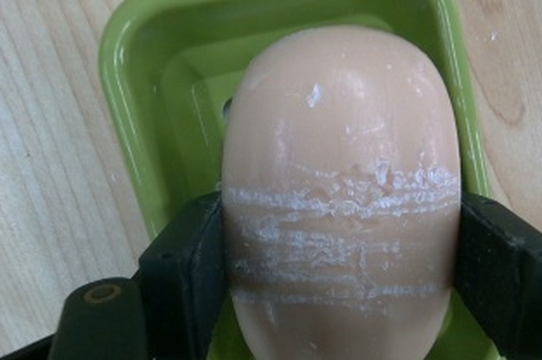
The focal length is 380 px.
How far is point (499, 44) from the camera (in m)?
0.139
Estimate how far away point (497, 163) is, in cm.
14.4
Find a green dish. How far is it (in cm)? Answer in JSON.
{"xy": [179, 47], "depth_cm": 10.6}
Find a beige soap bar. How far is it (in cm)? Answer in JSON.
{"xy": [341, 184], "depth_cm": 7.2}
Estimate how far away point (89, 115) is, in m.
0.120
